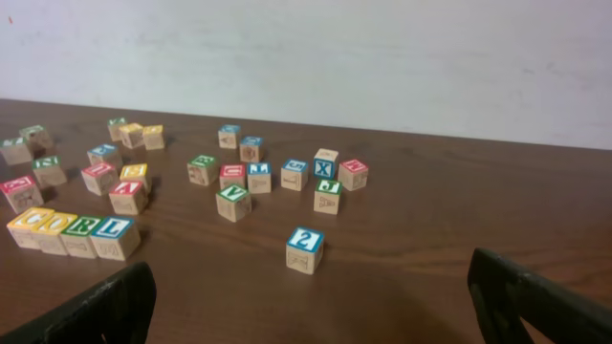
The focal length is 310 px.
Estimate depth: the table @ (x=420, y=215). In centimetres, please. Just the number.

38.9

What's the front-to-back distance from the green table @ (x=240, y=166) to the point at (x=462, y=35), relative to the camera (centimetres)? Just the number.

Not in the image.

